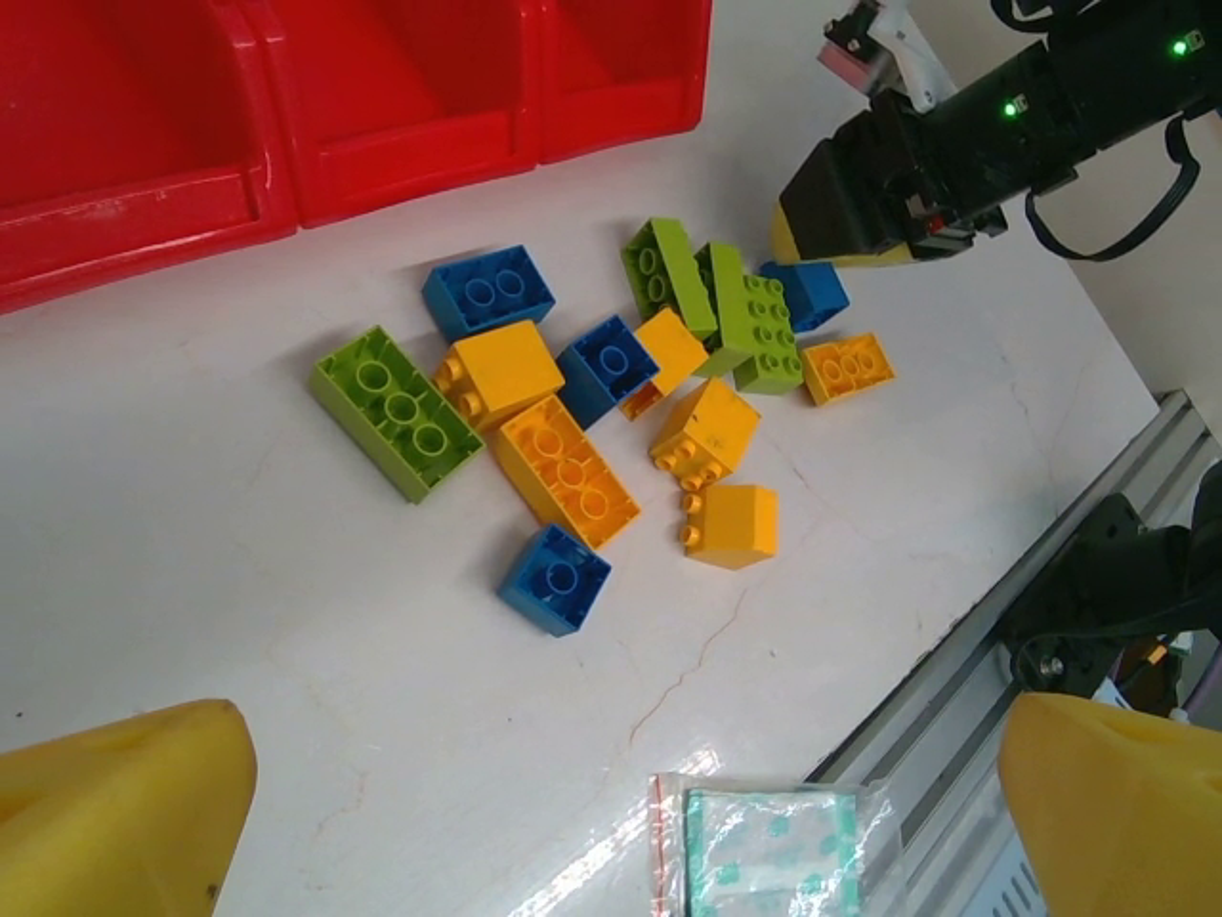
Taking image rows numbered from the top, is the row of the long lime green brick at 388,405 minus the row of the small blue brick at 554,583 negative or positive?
negative
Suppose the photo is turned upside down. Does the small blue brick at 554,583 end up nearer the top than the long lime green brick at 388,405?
yes
